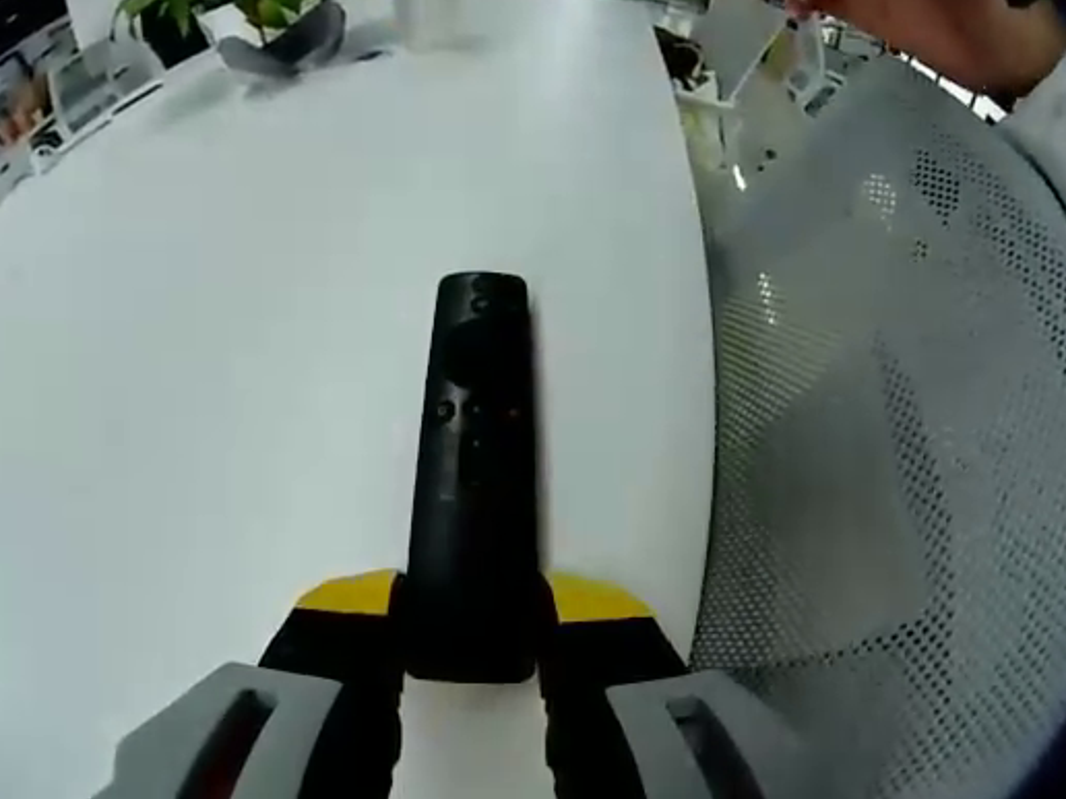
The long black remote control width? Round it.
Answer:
about 3 centimetres
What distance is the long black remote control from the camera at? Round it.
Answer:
about 10 centimetres
